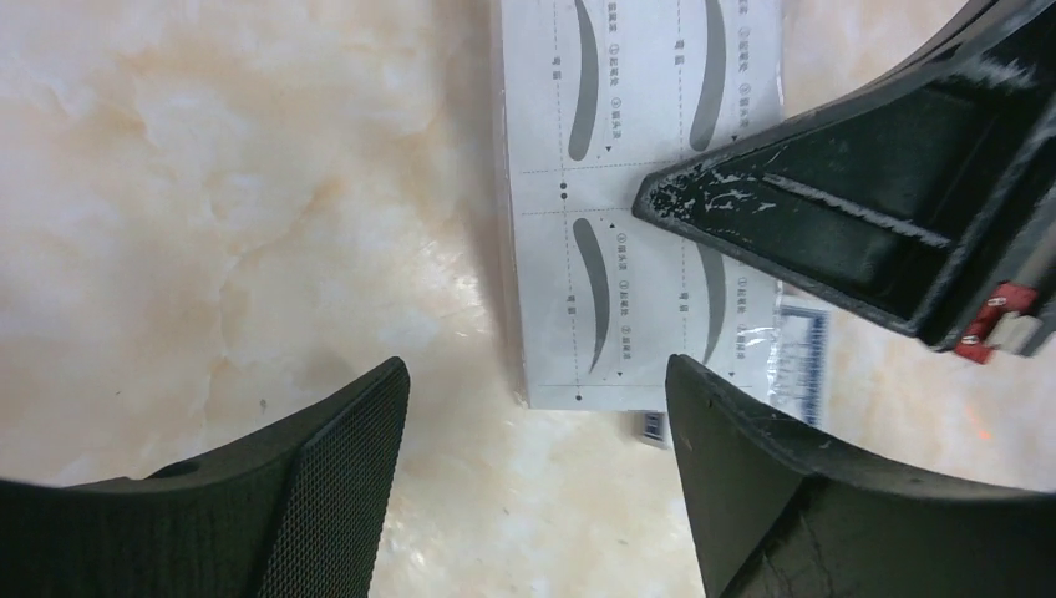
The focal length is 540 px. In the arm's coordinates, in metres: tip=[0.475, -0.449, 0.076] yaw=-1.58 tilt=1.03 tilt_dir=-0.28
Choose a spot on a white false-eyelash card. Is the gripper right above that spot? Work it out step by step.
White false-eyelash card: at (630, 183)
Going straight down, the gripper lands at: (483, 365)
Offset right in the image ~ 0.030 m
Offset up in the image ~ 0.056 m
Image right, in the arm's axes = (cos(yaw), sin(yaw)) = (cos(-1.58), sin(-1.58)) = (-0.009, -1.000)
Image up, in the arm's axes = (-sin(yaw), cos(yaw)) = (1.000, -0.009)
Move = offset right * image right + offset up * image up = 0.030 * (-0.009, -1.000) + 0.056 * (1.000, -0.009) = (0.056, -0.031) m
New position = tip + move = (0.475, -0.449) + (0.056, -0.031) = (0.531, -0.480) m
Length of the move = sqrt(0.056**2 + (-0.031)**2) = 0.064 m
Lined up (within 0.02 m)? 0.064 >= 0.02, so no
